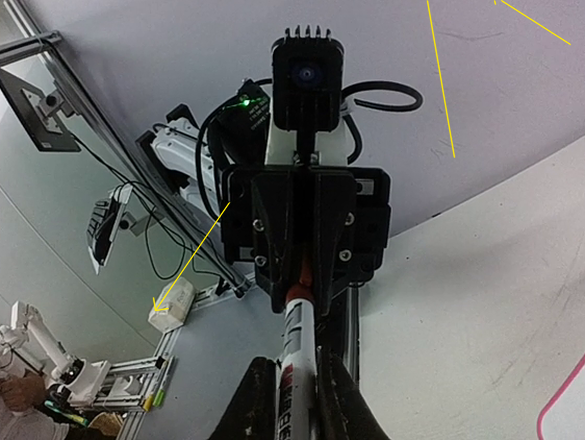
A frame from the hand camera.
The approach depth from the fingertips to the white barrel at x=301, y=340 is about 0.3 in.
